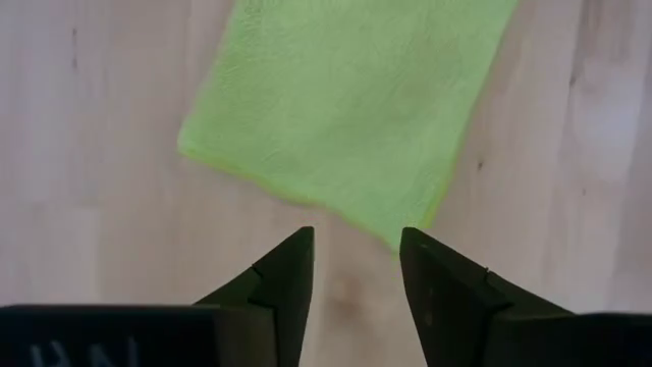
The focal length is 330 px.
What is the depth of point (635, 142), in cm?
20.4
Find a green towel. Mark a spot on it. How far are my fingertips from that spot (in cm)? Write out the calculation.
Where the fingertips would meet: at (359, 245), depth ≈ 11.0 cm
Green towel: at (329, 116), depth ≈ 20.0 cm
Forward = object depth - fingertip depth = 20.0 - 11.0 = 9.0 cm
Right of the fingertips ≈ -1.0 cm
Down from the fingertips ≈ -6.2 cm
Total distance = sqrt(forward^2 + right^2 + down^2) = sqrt(9.0^2 + (-1.0)^2 + (-6.2)^2) = 11.0 cm
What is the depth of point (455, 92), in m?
0.20
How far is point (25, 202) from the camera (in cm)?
20.0
